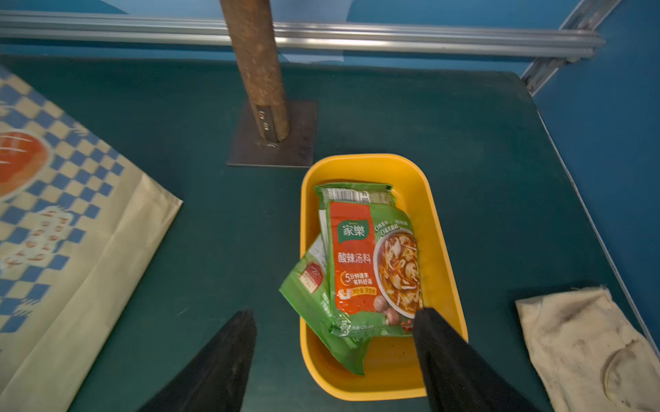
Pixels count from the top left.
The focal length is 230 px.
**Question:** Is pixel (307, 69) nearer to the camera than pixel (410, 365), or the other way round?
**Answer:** That would be pixel (410, 365).

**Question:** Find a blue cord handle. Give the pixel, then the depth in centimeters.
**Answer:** No blue cord handle in view, so I can't say.

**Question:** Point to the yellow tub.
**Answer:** (438, 231)

